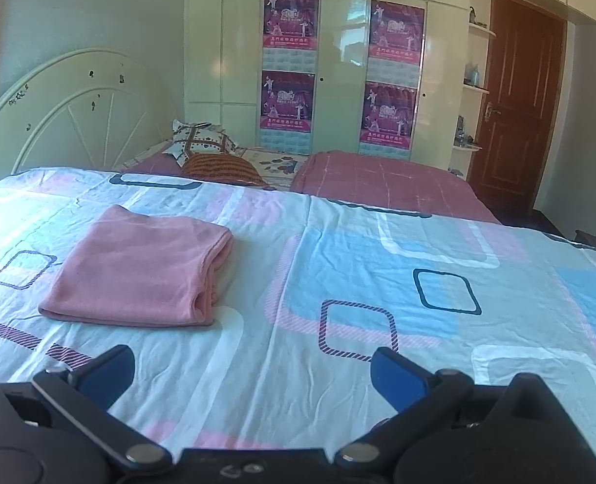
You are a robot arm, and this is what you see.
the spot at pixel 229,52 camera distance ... 243 cm
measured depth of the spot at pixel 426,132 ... 263 cm
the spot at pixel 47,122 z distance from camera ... 119 cm
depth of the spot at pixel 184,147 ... 186 cm
